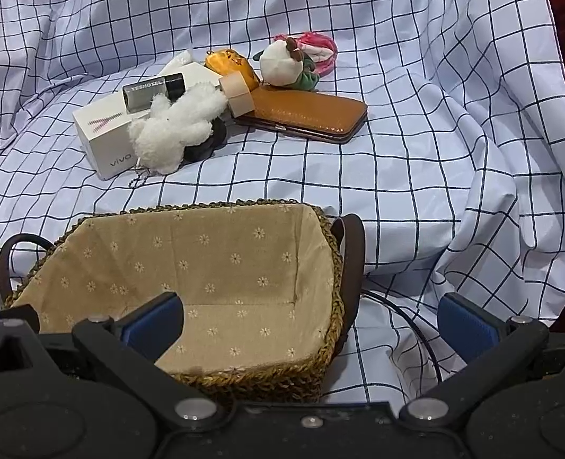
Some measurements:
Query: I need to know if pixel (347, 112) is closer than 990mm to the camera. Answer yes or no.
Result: Yes
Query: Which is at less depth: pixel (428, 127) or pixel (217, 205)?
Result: pixel (217, 205)
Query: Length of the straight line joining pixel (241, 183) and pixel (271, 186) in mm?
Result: 29
